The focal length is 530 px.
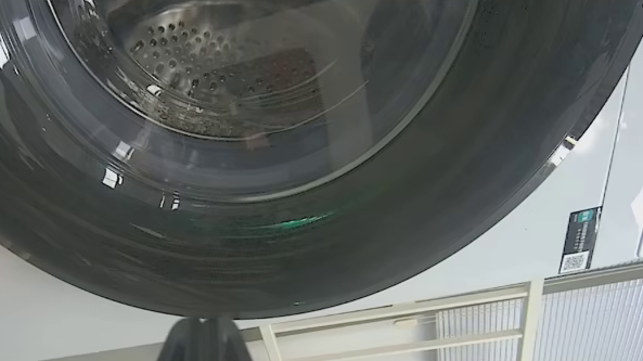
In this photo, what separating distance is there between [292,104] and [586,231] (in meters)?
0.244

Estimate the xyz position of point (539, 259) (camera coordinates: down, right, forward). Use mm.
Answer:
(65, 170, 453)

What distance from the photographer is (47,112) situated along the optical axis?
0.394 meters

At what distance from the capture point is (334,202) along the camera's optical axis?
44.7cm

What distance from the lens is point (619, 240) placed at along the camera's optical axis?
45.2 cm

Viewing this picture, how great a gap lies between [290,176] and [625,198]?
0.808 feet

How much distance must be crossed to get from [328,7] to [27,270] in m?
0.331

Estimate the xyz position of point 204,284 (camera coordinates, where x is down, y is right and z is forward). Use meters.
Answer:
(0.087, -0.097, 0.434)

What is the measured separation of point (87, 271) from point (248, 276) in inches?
5.37

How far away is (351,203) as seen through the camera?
0.443 meters

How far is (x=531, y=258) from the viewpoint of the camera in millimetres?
453

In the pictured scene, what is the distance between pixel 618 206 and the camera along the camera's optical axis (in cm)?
44.0

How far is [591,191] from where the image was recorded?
1.419ft

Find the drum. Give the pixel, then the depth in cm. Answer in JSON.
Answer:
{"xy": [214, 73], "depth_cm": 43.3}

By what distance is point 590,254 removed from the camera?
45.6 centimetres
